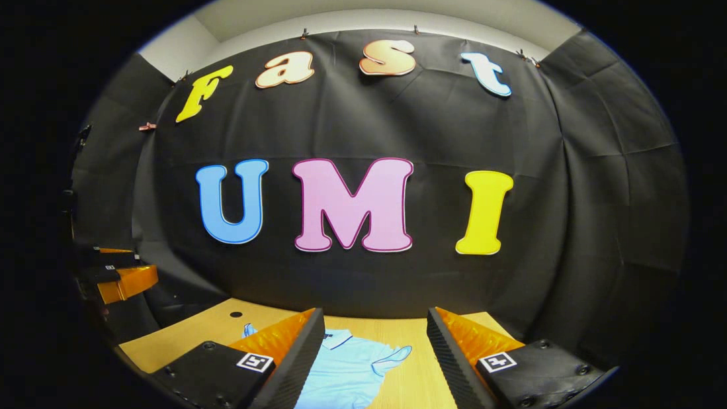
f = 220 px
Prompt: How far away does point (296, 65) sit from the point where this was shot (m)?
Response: 0.590

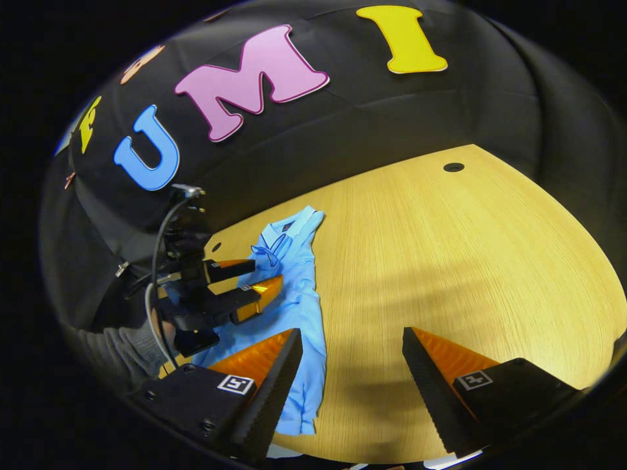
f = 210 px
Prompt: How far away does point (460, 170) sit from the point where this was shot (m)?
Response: 0.356

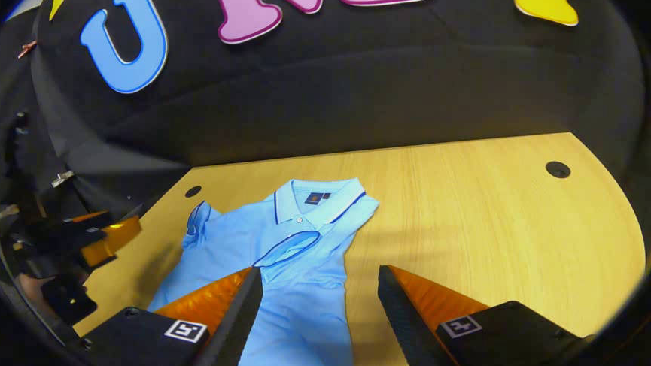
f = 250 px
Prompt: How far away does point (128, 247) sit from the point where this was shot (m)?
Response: 0.436

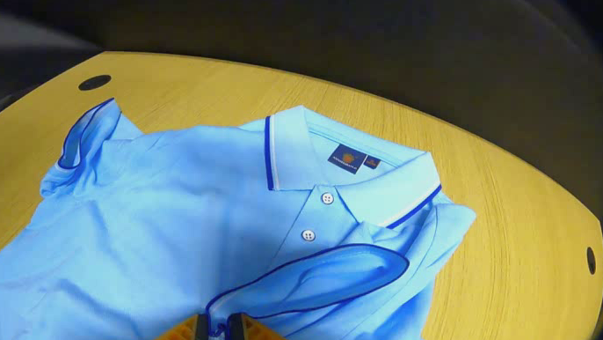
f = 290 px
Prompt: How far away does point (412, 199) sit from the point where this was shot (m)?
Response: 0.224

